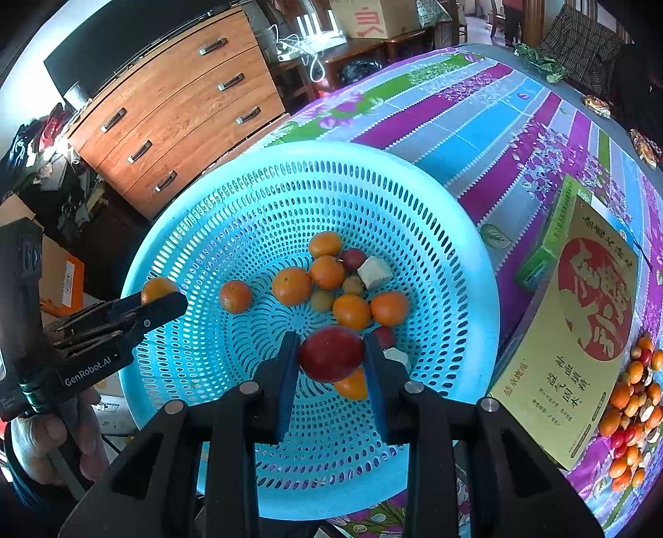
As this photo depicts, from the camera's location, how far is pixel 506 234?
0.285m

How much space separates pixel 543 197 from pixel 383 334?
0.352 metres

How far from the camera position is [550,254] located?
18.4cm

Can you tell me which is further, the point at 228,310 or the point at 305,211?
the point at 305,211

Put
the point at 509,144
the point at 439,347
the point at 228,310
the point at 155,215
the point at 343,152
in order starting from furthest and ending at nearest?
the point at 155,215 → the point at 509,144 → the point at 228,310 → the point at 343,152 → the point at 439,347

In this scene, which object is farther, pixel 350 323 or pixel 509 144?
pixel 509 144

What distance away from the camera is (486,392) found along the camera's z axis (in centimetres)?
13.4

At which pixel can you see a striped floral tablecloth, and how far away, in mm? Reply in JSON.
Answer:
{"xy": [497, 124], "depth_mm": 362}

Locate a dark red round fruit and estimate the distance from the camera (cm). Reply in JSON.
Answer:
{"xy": [332, 360], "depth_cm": 10.7}

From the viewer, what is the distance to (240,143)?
94.1 cm

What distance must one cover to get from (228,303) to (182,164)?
34.07 inches

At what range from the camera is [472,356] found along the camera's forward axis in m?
0.146

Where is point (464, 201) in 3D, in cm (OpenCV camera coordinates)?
(18.8, -10.4, 31.3)

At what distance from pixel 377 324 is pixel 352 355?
0.149m

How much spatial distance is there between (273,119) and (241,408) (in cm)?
117.7

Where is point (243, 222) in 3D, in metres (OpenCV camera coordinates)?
(-0.112, -0.067, 0.307)

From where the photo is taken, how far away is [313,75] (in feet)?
2.900

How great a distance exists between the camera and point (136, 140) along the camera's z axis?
2.025ft

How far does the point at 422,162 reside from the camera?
351mm
